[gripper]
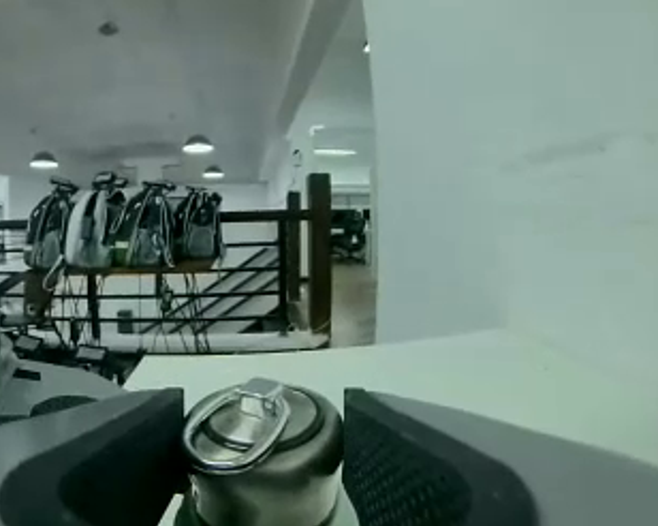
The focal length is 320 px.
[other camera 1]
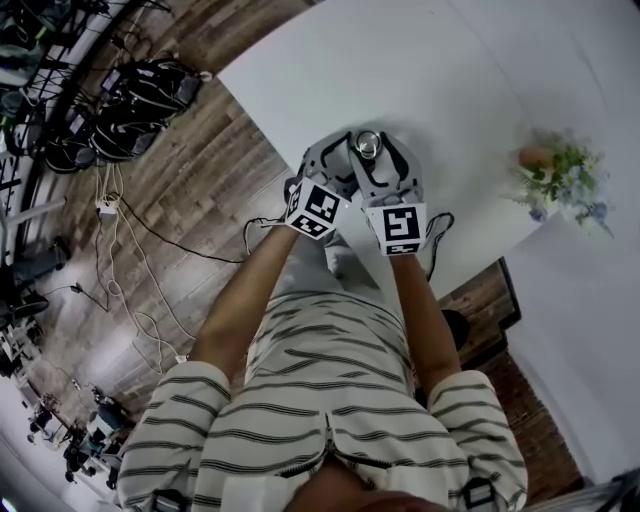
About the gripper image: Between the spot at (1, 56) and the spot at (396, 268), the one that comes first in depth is the spot at (396, 268).
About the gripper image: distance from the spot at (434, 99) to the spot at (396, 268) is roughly 19.2 inches
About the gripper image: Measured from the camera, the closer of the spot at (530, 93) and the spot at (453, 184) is the spot at (530, 93).
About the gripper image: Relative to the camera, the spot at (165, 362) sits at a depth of 15.9 inches.
